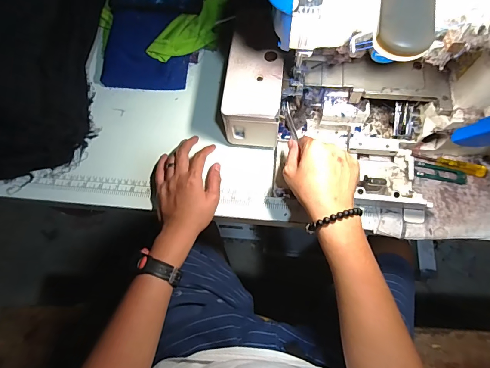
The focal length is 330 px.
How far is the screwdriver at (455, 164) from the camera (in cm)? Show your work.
Opposite edges: (415, 158), (488, 173)
True size across the view ~ 11.1 cm
Size in the image = sqrt((488 - 415)**2 + (173 - 158)**2) = 75 px
Depth = focal length * true size / size in the image = 330 * 11.1 / 75 = 48.8 cm
